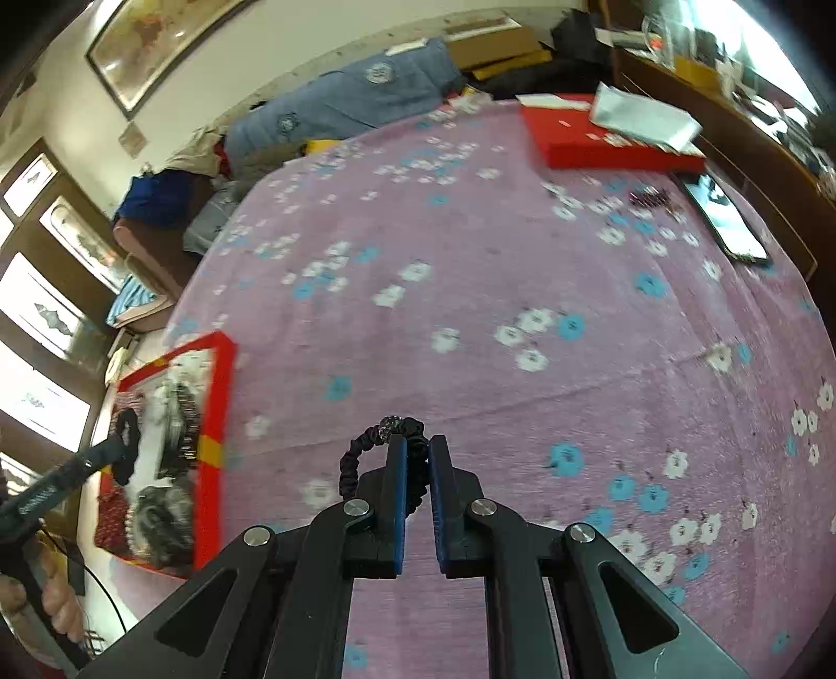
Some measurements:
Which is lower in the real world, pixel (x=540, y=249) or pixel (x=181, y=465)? pixel (x=540, y=249)
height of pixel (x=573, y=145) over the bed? 3.4 centimetres
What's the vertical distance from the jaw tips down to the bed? 8.1 centimetres
